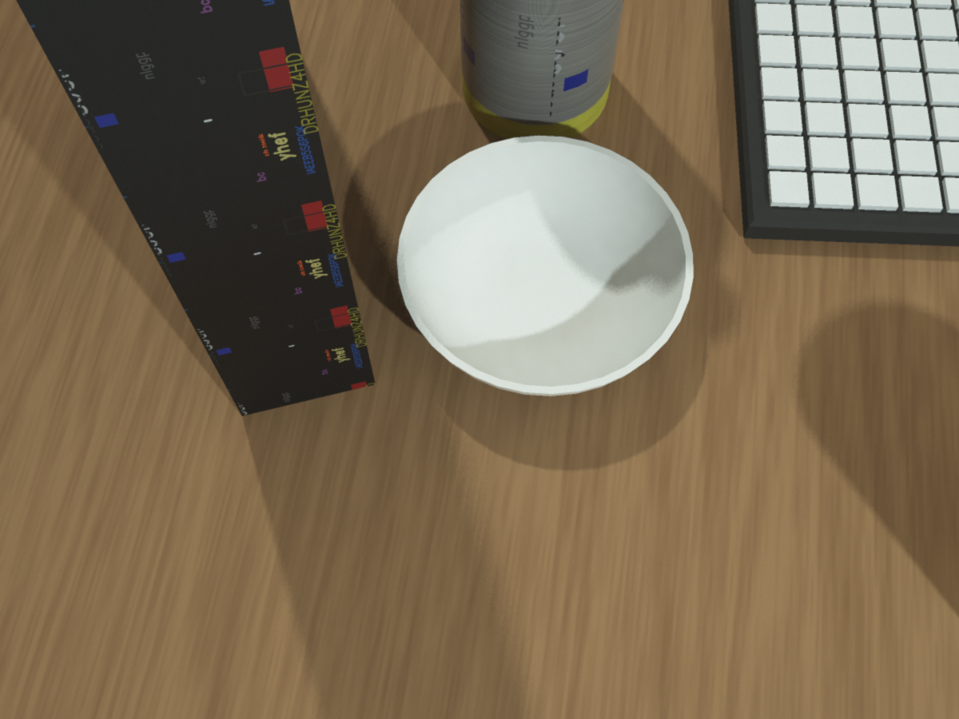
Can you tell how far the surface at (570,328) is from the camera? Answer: 45.9 cm
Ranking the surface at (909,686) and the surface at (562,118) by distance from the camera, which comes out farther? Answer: The surface at (562,118)
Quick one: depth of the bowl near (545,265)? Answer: 47.2 cm
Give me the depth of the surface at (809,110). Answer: 49.0 cm
